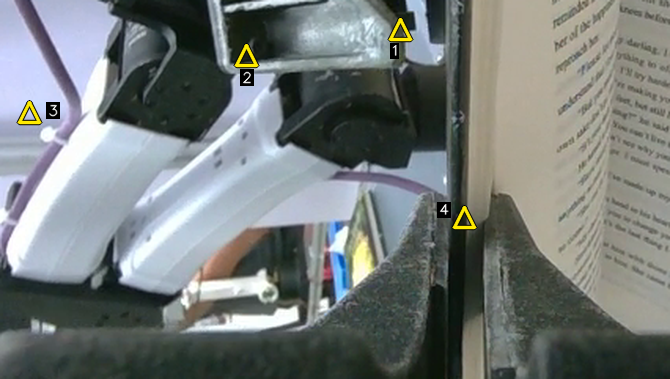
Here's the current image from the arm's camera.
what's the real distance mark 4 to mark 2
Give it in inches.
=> 6.5 inches
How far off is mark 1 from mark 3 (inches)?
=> 26.7 inches
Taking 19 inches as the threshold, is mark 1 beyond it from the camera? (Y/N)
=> N
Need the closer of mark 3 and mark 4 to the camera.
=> Mark 4
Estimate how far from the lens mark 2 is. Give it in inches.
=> 10.2 inches
